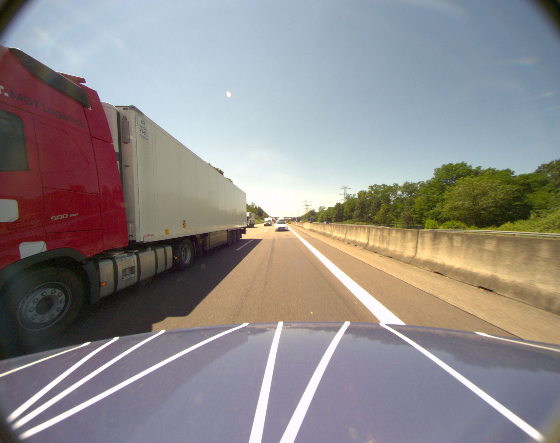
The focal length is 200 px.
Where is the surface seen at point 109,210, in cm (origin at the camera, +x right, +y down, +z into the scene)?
(-320, -24, 367)

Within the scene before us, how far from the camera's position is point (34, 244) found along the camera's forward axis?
2.51 meters

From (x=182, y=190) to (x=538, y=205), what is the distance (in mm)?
89944

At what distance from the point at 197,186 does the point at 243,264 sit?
335cm

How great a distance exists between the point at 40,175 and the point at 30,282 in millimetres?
1359

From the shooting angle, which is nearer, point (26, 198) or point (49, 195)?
point (26, 198)

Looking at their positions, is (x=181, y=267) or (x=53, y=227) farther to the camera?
(x=181, y=267)

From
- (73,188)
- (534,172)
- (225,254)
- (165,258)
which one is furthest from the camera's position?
(534,172)

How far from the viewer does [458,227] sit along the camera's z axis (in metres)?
33.0

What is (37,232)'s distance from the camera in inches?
100

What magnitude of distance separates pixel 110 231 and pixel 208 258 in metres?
5.62

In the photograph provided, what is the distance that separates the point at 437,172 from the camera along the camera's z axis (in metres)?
79.9

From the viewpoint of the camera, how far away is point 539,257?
132 inches

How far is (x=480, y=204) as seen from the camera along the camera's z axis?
39773 mm

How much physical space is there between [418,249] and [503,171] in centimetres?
9086

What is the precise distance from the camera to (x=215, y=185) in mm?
9424

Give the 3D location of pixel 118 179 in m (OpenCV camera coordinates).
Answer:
(-3.19, -0.87, 3.85)

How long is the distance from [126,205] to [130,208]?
29cm

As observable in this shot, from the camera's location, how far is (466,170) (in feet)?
231

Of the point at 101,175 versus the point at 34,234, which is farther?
the point at 101,175

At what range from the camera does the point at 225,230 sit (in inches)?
424

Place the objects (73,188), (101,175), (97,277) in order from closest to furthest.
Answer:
(73,188) < (97,277) < (101,175)

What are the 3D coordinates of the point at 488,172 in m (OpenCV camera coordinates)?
(69.84, -17.28, 66.28)
